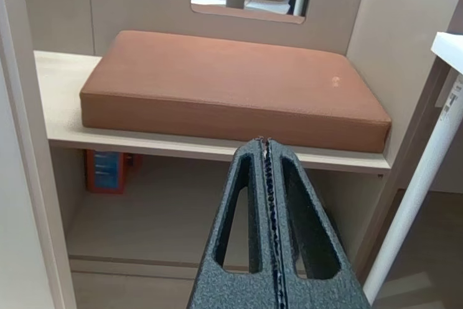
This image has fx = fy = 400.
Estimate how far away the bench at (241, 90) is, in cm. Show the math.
True size ≈ 67.1 cm
Opposite edges: (89, 77), (379, 103)
Apparent size = √((379 − 89)² + (103 − 77)²) = 291 px
Distance from the camera = focal length × true size / apparent size = 400 × 67.1 / 291 = 92.2 cm
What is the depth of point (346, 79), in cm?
104.1
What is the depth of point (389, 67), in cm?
92.9
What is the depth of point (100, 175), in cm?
119.5
